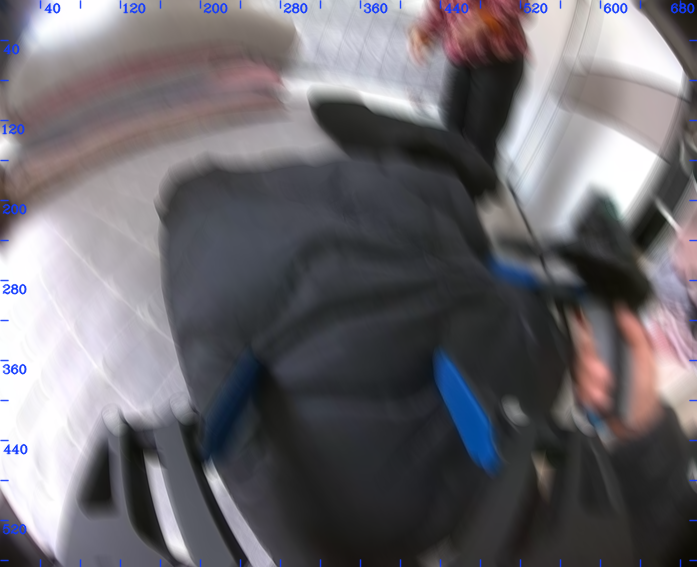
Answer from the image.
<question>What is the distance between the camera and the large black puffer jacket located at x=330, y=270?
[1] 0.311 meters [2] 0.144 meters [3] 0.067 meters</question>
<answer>[2] 0.144 meters</answer>
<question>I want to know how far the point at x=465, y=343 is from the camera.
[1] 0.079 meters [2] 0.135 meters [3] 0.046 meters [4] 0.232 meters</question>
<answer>[2] 0.135 meters</answer>
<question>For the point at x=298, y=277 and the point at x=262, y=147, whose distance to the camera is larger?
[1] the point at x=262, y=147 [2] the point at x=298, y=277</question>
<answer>[1] the point at x=262, y=147</answer>
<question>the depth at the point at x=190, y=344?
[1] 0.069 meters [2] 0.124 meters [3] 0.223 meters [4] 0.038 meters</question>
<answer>[2] 0.124 meters</answer>
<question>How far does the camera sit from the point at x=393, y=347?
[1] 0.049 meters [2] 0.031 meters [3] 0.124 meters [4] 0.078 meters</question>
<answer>[3] 0.124 meters</answer>
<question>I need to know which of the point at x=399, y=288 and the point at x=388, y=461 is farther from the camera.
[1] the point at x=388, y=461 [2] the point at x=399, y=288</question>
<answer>[2] the point at x=399, y=288</answer>
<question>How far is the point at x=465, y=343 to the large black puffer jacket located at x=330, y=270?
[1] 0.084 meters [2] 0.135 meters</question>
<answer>[1] 0.084 meters</answer>
